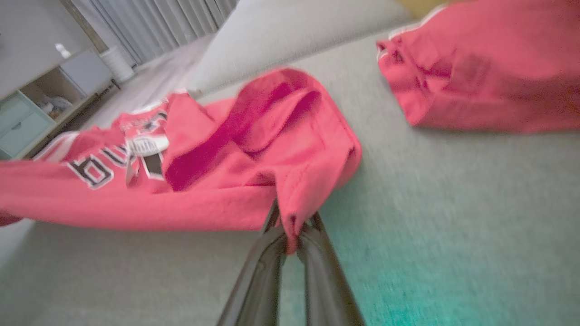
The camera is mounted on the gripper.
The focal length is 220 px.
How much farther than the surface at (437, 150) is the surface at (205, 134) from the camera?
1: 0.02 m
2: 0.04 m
2

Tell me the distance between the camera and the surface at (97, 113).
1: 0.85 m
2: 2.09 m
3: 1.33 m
2

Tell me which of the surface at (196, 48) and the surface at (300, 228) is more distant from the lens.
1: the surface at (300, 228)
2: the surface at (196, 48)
2

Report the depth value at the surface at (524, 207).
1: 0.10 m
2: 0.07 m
1

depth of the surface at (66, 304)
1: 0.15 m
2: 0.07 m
1

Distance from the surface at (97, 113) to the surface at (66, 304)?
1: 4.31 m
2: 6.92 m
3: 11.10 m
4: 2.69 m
4

